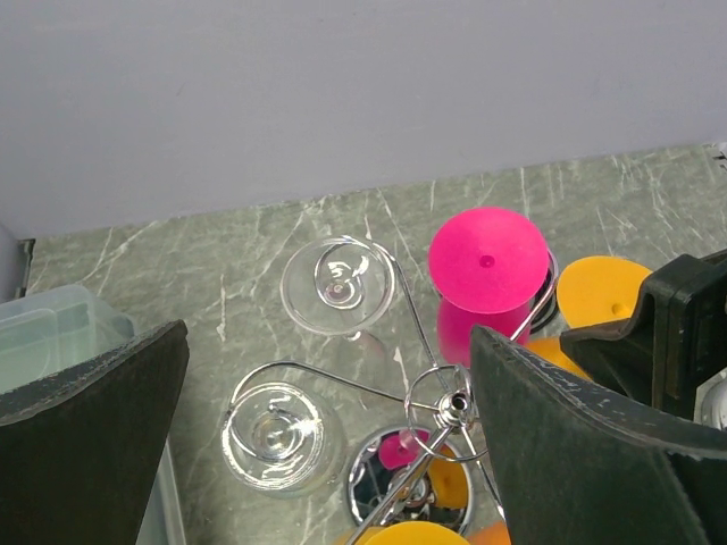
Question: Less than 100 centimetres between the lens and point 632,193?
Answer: Yes

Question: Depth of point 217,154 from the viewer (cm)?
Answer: Somewhere near 67.9 centimetres.

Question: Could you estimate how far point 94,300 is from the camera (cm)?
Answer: It's roughly 46.0 centimetres from the lens.

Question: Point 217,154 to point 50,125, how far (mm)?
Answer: Best guess: 205 millimetres.

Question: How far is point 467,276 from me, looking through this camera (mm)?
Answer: Looks like 317 millimetres.

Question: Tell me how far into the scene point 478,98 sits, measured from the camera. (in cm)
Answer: The camera is 68.6 centimetres from point 478,98.

